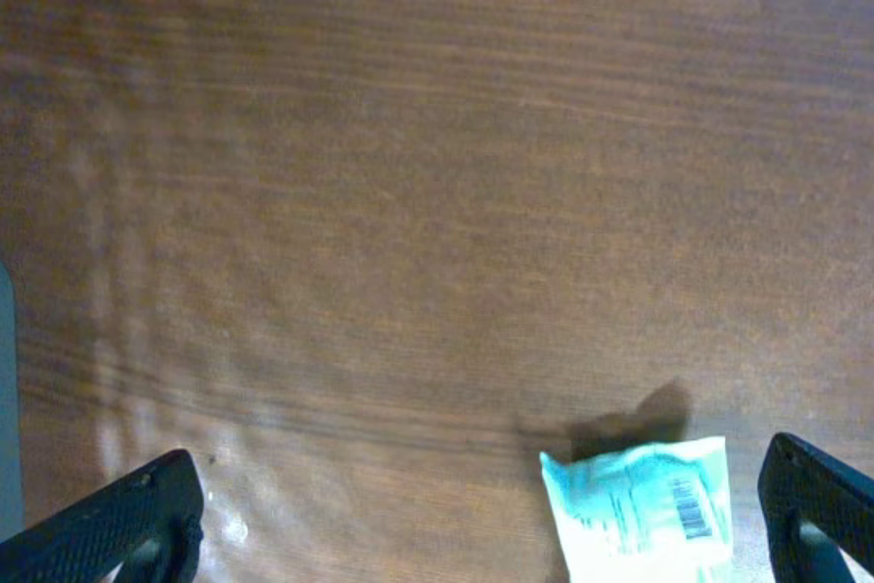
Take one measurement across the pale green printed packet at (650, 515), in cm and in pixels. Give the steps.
Actual span: about 7.2 cm
Endpoints: (557, 525), (729, 508)
Span in pixels = sqrt((729 - 557)^2 + (525 - 508)^2) = 173 px
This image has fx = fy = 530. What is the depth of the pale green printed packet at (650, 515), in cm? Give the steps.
Distance from the camera = focal length * actual span / span in pixels = 530 * 7.2 / 173 = 22.1 cm
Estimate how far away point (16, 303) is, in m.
0.271
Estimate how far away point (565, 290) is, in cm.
24.1
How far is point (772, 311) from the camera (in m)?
0.232
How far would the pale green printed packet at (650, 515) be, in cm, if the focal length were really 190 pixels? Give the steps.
Distance from the camera = focal length * actual span / span in pixels = 190 * 7.2 / 173 = 7.9 cm
